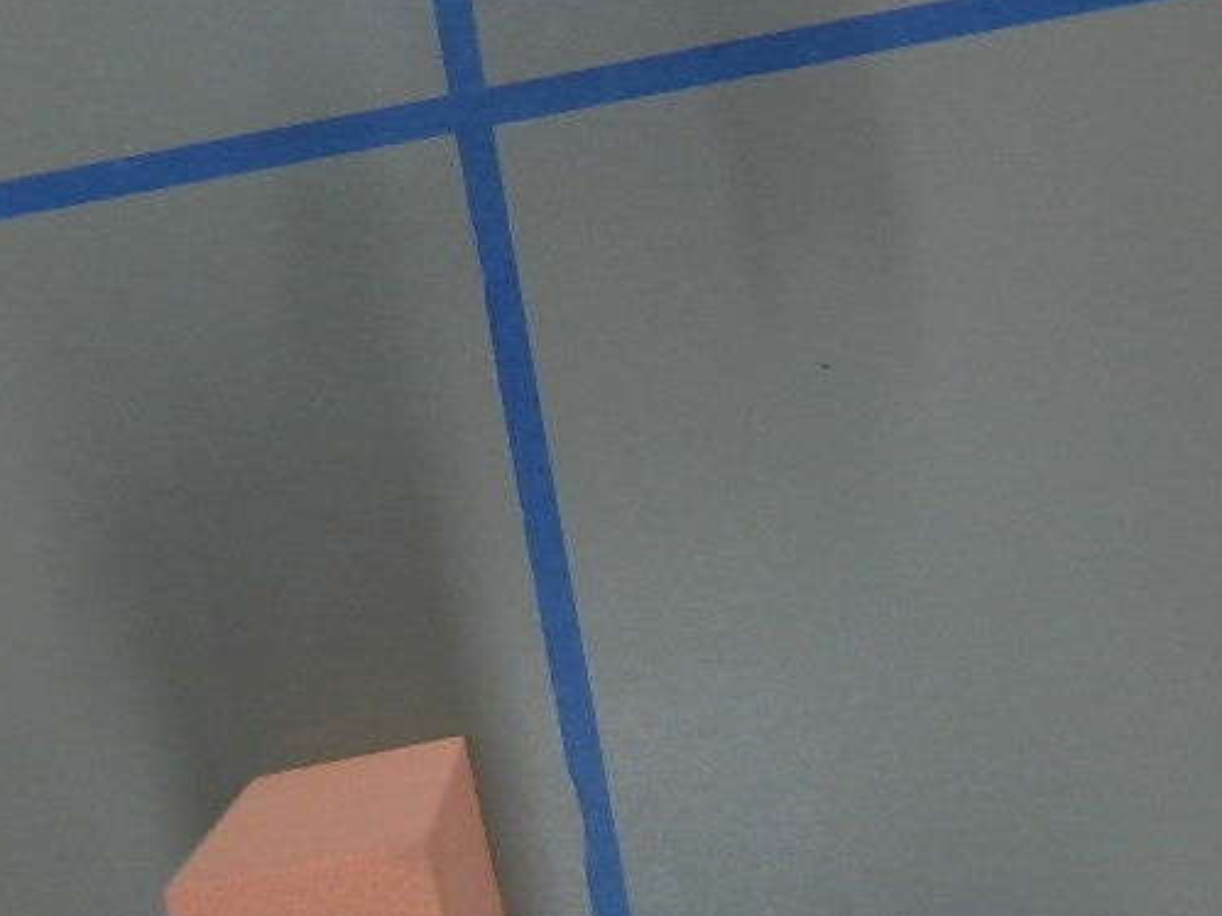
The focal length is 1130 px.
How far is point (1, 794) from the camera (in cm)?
32.1
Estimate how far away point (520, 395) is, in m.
0.309
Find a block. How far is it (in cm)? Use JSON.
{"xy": [346, 865], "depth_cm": 25.0}
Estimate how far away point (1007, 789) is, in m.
0.309
